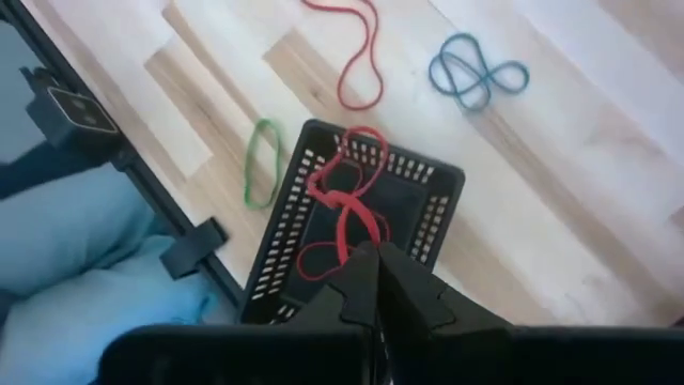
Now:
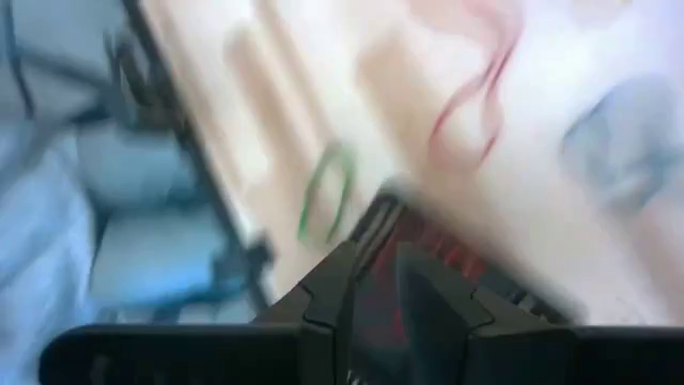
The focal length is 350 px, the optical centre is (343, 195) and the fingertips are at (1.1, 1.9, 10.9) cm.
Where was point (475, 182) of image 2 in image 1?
[376, 120]
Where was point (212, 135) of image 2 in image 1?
[146, 145]
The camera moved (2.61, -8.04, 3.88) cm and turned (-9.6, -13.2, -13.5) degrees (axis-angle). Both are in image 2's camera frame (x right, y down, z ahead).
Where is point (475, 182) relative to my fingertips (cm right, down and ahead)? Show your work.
Same point in image 1: (376, 120)
Lens distortion: small
With the camera's turn undone = (376, 120) rotated by (9.6, 13.2, 13.5) degrees = (491, 71)
Disparity in y = 71 − 182 = -111 px
Pixels from centre = 71 − 195 = -124 px
Depth = (focal length × move down − pixels from centre × move ahead) ÷ disparity = (350 × (-8.04) − (-124) × 3.88) ÷ (-111) = (-2814 − (-481.12)) ÷ (-111) = -2332.88 ÷ (-111) = 21.0 cm
Right of the camera = (x − centre x) × depth ÷ focal length = (475 − 343) × 21.0 ÷ 350 = 7.9 cm
Down from the camera = (y − centre y) × depth ÷ focal length = (182 − 195) × 21.0 ÷ 350 = -0.8 cm
Offset = (right, down, depth) − fingertips = (7.9, -0.8, 21.0) − (1.1, 1.9, 10.9) = (6.8, -2.7, 10.1) cm
If I closed now, would that point be between the fingertips? no
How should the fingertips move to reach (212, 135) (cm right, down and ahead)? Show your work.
Same point in image 1: (146, 145)
Lens distortion: small
With the camera's turn undone = (146, 145) rotated by (9.6, 13.2, 13.5) degrees = (257, 57)
Disparity in y = 57 − 135 = -78 px
Pixels from centre = 57 − 195 = -138 px
Depth = (focal length × move down − pixels from centre × move ahead) ÷ disparity = (350 × (-8.04) − (-138) × 3.88) ÷ (-78) = (-2814 − (-535.44)) ÷ (-78) = -2278.56 ÷ (-78) = 29.2 cm
Right of the camera ≈ -11.1 cm
Down from the camera ≈ -5.0 cm
Offset = (right, down, depth) − fingertips = (-11.1, -5.0, 29.2) − (1.1, 1.9, 10.9) = (-12.2, -6.9, 18.3) cm
If I closed now, would that point be between the fingertips? no
